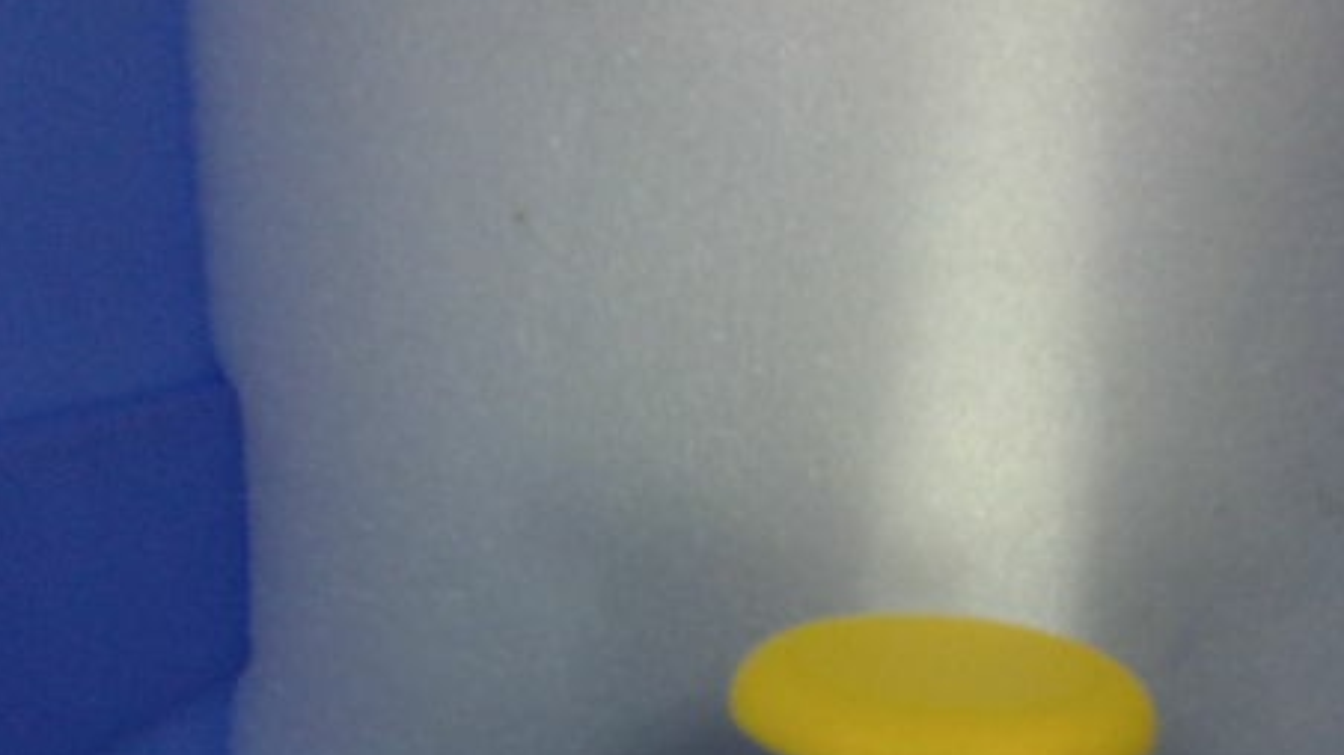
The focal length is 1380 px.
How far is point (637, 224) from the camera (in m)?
0.17
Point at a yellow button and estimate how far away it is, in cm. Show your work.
Location: (941, 717)
Endpoints: (731, 698), (1151, 740)
Span in pixels = √((1151 − 731)² + (740 − 698)²) = 422 px
True span ≈ 4.7 cm
Distance = focal length × true span ÷ span in pixels = 1380 × 4.7 ÷ 422 = 15.4 cm
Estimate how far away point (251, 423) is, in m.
0.18
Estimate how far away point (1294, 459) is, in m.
0.17
